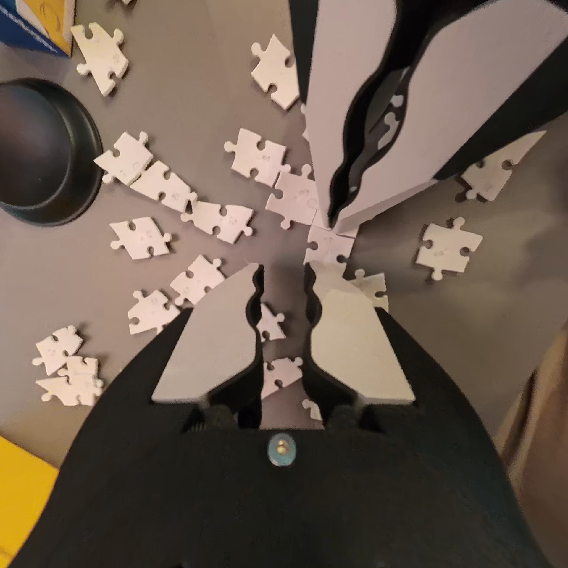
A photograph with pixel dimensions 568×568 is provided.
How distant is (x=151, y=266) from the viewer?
163 mm

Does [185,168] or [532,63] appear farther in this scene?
[185,168]

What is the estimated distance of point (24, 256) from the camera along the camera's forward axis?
0.558 ft

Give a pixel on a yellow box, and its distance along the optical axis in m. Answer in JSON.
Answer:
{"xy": [18, 479], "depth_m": 0.174}

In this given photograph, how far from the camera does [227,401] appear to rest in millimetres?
67

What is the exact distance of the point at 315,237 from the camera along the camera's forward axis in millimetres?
150

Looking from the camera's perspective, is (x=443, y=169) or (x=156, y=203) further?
(x=156, y=203)

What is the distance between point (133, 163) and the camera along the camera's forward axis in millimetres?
152

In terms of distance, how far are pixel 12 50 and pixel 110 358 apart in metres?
0.209

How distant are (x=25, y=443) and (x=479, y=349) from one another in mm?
346

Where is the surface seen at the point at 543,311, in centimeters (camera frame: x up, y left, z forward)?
(-1.7, -15.8, 14.5)

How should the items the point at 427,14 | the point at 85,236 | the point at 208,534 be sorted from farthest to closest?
the point at 85,236
the point at 427,14
the point at 208,534

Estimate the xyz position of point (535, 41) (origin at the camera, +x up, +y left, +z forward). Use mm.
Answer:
(53, -55, 52)

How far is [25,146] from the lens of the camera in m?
0.147

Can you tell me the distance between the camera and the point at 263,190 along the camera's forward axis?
0.150m

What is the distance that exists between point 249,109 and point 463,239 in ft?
0.491

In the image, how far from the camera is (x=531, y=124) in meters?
0.061

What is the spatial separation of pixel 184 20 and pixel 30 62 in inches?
4.08

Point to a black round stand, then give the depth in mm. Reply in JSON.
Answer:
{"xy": [40, 153], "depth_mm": 147}

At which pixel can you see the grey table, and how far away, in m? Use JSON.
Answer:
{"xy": [430, 338], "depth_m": 0.153}
